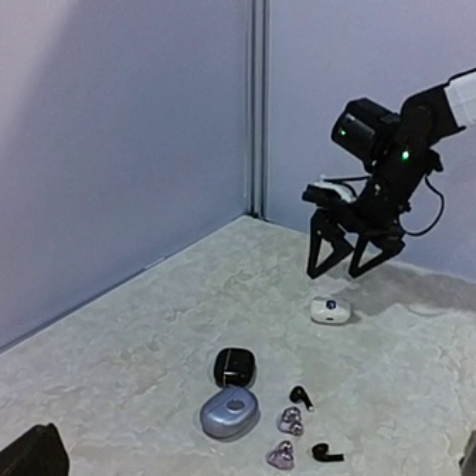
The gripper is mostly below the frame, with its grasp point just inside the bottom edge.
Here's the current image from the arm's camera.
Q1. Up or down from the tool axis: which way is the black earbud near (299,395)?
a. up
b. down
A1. b.

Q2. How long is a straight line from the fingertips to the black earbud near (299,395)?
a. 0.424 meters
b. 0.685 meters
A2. a.

